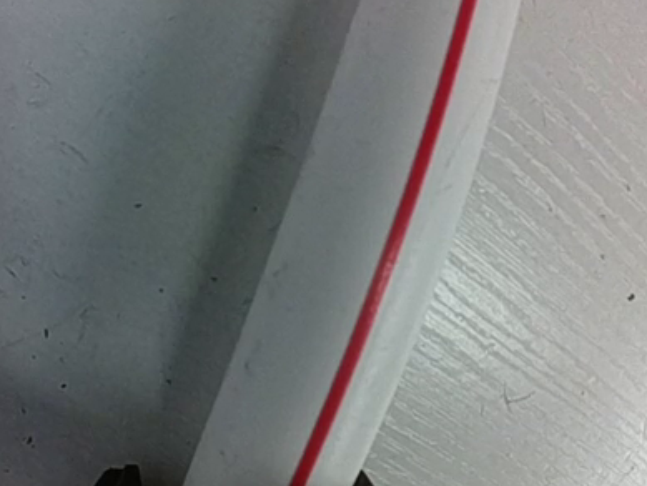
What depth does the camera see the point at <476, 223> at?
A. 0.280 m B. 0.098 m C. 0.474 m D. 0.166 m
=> B.
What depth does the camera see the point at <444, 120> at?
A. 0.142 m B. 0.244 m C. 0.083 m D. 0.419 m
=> C.
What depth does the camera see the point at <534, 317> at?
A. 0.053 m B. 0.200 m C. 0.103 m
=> C.
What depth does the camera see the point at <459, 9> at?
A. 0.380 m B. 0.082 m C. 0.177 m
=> B.
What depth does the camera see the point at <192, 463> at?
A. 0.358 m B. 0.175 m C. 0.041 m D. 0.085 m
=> D.
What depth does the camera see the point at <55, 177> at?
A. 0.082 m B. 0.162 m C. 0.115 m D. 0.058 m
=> A.
